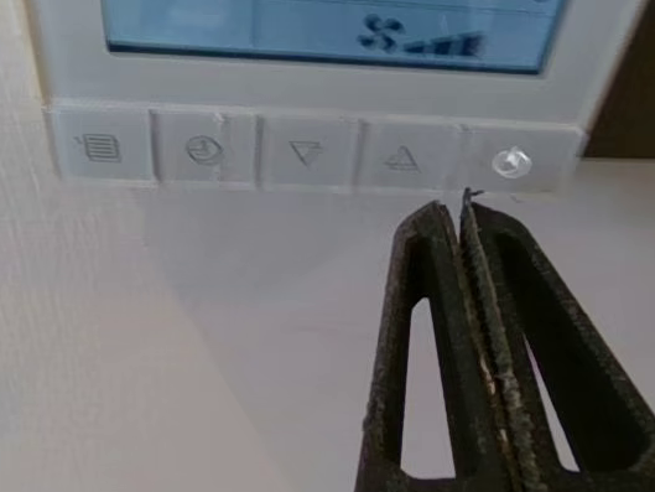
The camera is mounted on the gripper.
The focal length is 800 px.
sensor-to-spot at (x=425, y=27) distance:
10.3 cm
the up-triangle button near (x=401, y=159) depth estimate:
11.4 cm
the spot at (x=223, y=462) distance from lens:
22.7 cm
3D dist the spot at (x=455, y=191) to the up-triangle button near (x=401, y=159):
1.1 cm
the spot at (x=455, y=191) distance to camera:
11.9 cm
camera-to-spot at (x=530, y=4) distance:
10.2 cm
